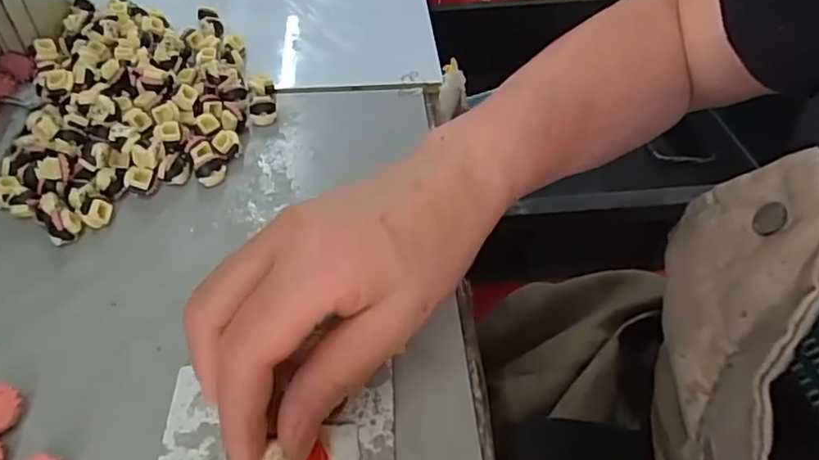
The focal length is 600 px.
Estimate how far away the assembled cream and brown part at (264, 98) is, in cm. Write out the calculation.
Edge pixels: (261, 76), (262, 126)
Real size ≈ 3.1 cm
Size in the image = √((262 - 261)² + (126 - 76)²) = 50 px
Distance = focal length · real size / size in the image = 600 · 3.1 / 50 = 37.2 cm
